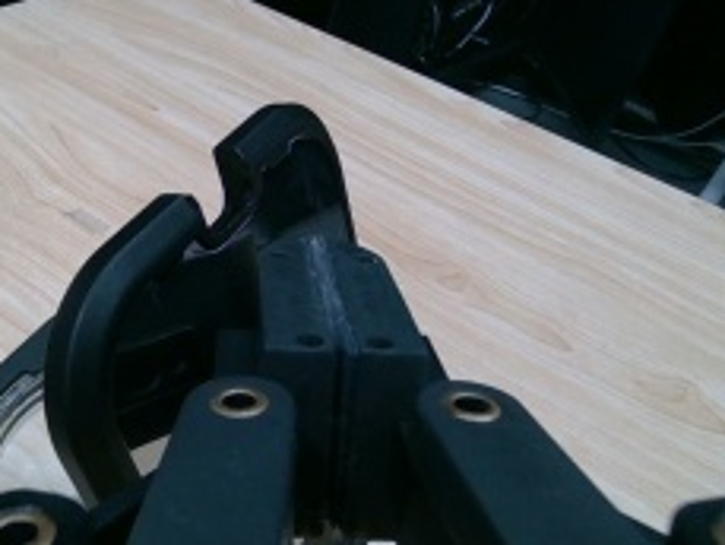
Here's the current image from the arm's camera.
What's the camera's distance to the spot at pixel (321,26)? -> 58.3 inches from the camera.
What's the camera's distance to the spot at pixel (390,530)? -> 3.3 inches from the camera.
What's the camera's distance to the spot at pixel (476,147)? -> 17.0 inches from the camera.
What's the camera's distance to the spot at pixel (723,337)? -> 13.5 inches from the camera.
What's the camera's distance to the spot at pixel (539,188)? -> 16.1 inches from the camera.
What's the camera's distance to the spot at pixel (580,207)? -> 15.9 inches from the camera.
